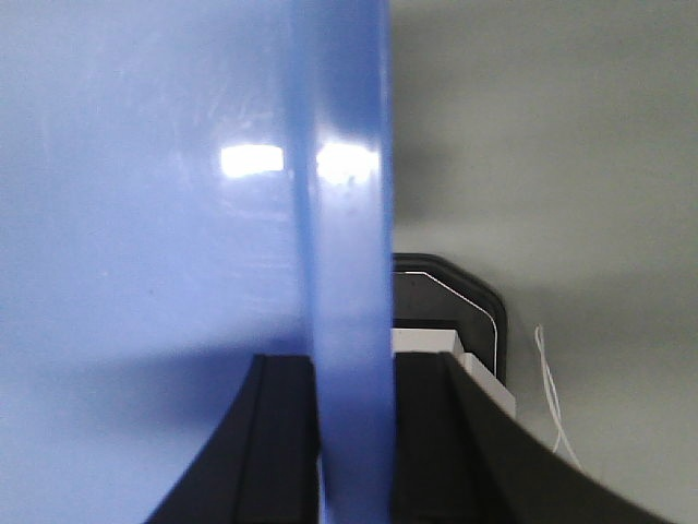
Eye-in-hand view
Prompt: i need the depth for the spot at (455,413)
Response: The camera is 9.3 cm from the spot at (455,413).

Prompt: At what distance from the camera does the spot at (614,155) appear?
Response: Depth: 90.7 cm.

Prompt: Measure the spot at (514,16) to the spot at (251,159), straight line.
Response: That's roughly 94.8 cm.

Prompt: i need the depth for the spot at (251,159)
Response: About 12.9 cm from the camera.

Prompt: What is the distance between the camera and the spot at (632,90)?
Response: 90.8 cm or so.

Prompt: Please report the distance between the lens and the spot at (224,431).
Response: The camera is 8.6 cm from the spot at (224,431).

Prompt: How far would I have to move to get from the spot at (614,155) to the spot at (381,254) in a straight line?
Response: About 94.4 cm apart.

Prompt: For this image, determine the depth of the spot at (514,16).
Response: I'd estimate 94.1 cm.

